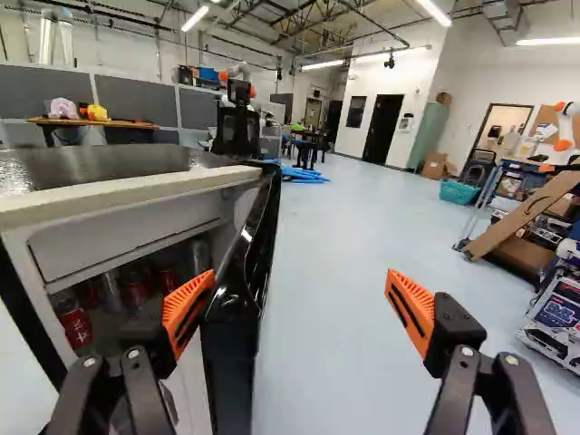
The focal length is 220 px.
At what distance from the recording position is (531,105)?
173.50 inches

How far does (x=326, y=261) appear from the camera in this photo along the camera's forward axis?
1595 mm

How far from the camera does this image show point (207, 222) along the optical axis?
546mm

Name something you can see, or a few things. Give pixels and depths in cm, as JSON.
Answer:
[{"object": "cart", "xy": [489, 188], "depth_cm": 235.3}, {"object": "silver can", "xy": [111, 292], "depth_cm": 53.3}]

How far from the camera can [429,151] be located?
602.4 cm

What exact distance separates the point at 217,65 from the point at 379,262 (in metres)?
7.612

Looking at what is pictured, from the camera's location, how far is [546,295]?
1043mm

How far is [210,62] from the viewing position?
247.66 inches

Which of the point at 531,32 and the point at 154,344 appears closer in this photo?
the point at 154,344

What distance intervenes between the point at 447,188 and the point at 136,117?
467.2 cm

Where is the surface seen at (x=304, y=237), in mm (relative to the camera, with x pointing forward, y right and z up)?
(1891, 45, -101)

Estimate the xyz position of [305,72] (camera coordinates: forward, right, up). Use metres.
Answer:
(7.199, 0.232, 5.164)

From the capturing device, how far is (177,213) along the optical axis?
454 mm

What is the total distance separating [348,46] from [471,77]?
343.9cm

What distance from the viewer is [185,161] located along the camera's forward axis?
18.45 inches

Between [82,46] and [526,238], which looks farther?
[82,46]

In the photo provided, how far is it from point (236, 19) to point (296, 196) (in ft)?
20.591
